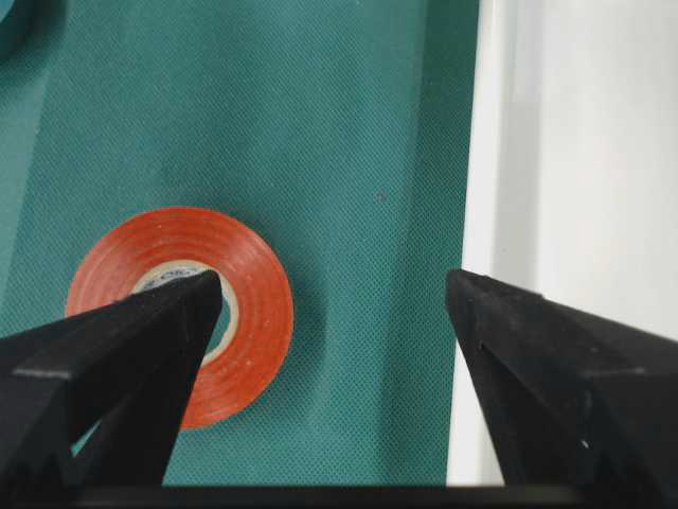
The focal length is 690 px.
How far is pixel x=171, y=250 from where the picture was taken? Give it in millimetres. Around 232 millimetres.
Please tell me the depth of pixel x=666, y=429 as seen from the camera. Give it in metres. About 0.078 metres from the camera.
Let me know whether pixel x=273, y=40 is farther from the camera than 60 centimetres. Nope.
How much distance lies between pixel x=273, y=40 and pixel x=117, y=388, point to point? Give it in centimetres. That's roughly 20.3 centimetres.
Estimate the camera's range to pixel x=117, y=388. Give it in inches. Around 4.0 inches.
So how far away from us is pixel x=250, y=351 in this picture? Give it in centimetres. I'd say 22.9 centimetres.
